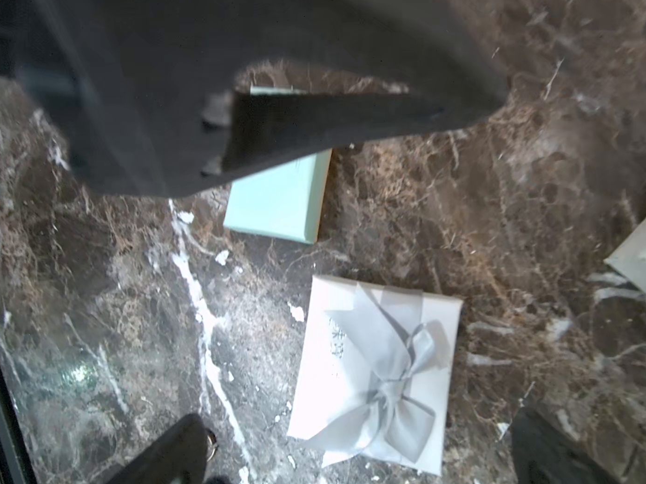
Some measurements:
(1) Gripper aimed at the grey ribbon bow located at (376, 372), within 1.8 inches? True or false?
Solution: true
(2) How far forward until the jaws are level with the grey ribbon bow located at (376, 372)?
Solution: 1.7 inches
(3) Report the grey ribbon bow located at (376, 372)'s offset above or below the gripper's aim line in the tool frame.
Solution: 0.9 inches down
